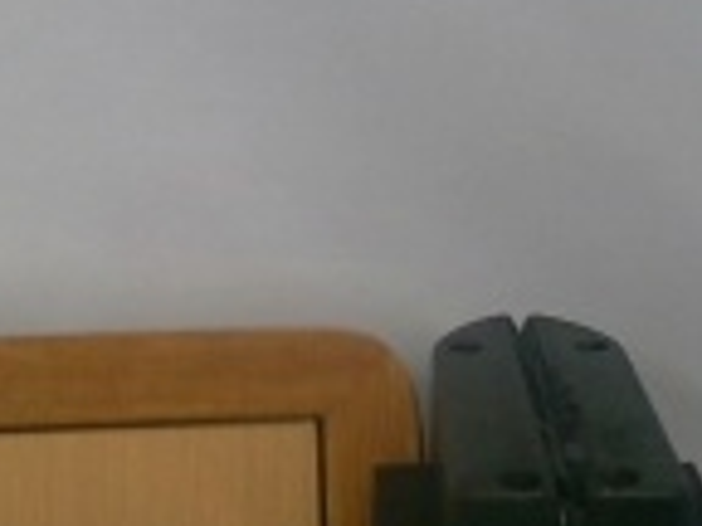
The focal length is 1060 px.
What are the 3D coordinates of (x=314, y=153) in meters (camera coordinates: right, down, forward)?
(-0.004, -0.013, 0.130)

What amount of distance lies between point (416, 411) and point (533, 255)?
0.035m

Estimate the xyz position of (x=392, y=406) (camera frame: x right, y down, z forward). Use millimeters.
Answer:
(4, 13, 95)

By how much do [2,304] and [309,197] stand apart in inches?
1.49

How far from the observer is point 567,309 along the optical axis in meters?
0.123

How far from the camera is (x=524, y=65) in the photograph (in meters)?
0.132

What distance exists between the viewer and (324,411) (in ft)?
0.310

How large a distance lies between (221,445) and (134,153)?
0.049 meters

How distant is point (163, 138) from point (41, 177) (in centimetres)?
1.5

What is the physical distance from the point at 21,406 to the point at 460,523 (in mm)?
42

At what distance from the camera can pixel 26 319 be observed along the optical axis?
0.412 feet

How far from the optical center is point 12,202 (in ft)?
0.425

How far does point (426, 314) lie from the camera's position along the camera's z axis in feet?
0.406

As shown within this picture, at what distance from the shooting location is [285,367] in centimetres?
9.5

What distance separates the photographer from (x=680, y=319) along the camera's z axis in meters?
0.122

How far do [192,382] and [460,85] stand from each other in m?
0.056

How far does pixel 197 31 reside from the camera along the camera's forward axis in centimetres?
13.5

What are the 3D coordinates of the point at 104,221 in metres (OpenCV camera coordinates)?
(-0.029, -0.005, 0.128)
